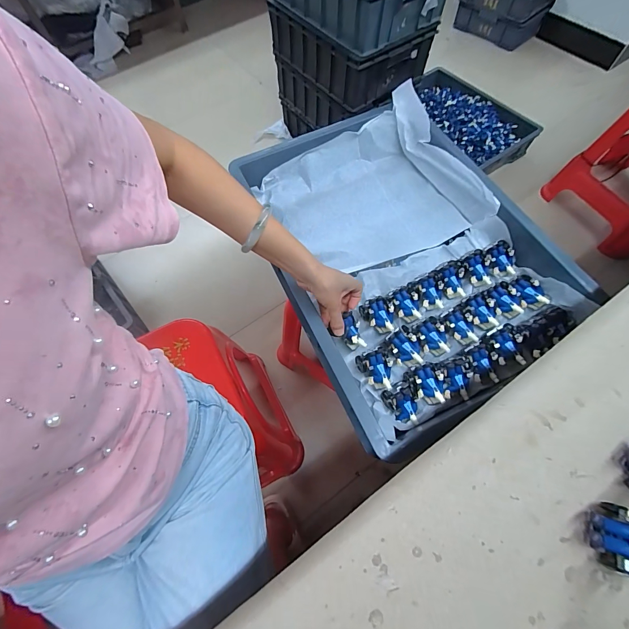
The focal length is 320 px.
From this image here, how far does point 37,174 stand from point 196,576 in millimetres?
431

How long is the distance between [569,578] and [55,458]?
0.392 meters

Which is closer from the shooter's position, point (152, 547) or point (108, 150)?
point (108, 150)

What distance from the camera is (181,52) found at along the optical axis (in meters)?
2.169

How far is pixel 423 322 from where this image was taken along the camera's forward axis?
0.553 m

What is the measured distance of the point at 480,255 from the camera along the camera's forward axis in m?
0.596

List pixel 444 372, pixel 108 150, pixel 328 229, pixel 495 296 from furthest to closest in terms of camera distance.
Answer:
pixel 328 229, pixel 495 296, pixel 444 372, pixel 108 150

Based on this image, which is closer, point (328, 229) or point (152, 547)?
point (152, 547)

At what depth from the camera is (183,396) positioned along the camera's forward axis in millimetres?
396

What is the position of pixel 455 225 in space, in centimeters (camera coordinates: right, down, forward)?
(26.6, -16.9, 63.0)

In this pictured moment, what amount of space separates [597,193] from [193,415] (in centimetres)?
169.5

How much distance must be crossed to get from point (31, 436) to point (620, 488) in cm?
45.0

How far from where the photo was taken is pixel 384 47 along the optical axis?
103.2cm

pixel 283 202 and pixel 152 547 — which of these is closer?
pixel 152 547

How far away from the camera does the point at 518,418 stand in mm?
325

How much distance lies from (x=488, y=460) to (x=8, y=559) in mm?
392

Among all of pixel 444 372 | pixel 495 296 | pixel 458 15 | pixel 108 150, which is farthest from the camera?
pixel 458 15

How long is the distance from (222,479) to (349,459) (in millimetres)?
608

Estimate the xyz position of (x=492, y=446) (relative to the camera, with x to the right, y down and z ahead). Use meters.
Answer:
(0.166, 0.124, 0.314)

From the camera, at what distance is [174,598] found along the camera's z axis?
0.359 meters

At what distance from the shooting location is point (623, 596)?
10.67 inches

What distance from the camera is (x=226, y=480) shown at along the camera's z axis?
42.0 cm

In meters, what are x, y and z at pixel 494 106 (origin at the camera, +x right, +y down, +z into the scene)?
(0.839, -0.977, 1.556)
